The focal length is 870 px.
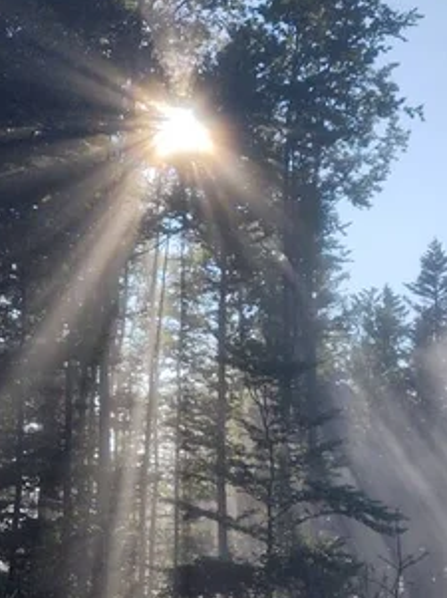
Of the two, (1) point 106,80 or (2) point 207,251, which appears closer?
(1) point 106,80

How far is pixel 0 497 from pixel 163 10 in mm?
14878

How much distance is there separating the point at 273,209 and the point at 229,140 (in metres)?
5.03

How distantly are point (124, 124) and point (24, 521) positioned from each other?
9.23 metres

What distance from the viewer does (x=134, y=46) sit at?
70.0 ft

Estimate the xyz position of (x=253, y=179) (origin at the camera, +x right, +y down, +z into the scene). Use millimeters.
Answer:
(826, -3276, 24625)

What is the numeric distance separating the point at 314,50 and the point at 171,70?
16.3ft

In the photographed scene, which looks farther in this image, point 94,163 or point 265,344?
point 265,344

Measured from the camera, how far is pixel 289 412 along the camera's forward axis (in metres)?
25.2

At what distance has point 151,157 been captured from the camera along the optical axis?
75.5ft

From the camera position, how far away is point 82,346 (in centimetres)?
2180

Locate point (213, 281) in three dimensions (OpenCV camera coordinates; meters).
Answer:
(-0.36, -0.61, 31.45)

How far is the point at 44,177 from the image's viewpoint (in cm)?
2070

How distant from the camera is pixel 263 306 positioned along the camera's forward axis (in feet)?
111

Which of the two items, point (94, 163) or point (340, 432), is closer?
point (94, 163)

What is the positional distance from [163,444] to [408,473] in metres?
12.6

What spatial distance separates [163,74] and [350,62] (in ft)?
24.6

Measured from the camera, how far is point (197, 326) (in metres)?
33.3

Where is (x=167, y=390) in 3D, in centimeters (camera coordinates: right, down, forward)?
(-239, 395, 3734)

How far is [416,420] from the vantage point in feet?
133

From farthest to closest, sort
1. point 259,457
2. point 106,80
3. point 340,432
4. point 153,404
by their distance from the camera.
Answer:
1. point 340,432
2. point 153,404
3. point 259,457
4. point 106,80

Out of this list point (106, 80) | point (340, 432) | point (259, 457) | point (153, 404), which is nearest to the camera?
point (106, 80)

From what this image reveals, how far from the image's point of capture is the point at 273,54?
24124 mm
